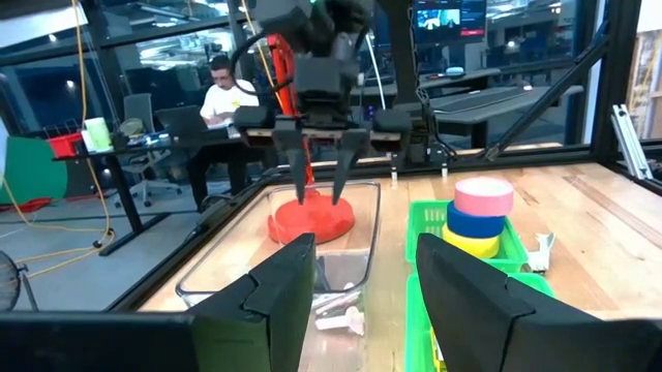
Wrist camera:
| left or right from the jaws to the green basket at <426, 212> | Right. |
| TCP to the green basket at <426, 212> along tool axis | 0.334 metres. |
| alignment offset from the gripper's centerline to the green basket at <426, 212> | 0.118 metres to the right, 0.135 metres down. |
